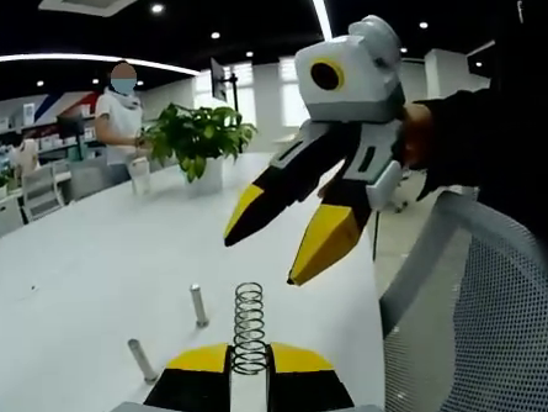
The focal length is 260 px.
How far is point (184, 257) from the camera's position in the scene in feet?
1.500

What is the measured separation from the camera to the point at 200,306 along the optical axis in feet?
0.912

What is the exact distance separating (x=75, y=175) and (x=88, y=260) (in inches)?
101.11

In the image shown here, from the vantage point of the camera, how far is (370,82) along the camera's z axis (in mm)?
157

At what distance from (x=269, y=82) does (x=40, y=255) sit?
5630 millimetres

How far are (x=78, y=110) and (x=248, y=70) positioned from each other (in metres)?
4.009

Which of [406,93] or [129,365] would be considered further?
[406,93]

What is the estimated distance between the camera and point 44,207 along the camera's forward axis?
2.057m

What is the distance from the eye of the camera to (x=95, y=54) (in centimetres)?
311.7

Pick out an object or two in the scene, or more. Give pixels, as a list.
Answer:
- mesh chair [506, 337]

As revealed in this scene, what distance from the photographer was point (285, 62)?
5088 mm

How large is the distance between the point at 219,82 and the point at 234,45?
3.368 metres

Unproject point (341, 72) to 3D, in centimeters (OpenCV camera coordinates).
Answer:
(4.8, -9.3, 16.0)

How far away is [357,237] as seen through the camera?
5.76 inches

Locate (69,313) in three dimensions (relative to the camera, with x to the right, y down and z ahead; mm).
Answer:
(-306, 159, 278)

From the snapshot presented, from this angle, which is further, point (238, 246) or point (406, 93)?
point (406, 93)

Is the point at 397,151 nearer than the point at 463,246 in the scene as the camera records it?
Yes

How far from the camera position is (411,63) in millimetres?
4357
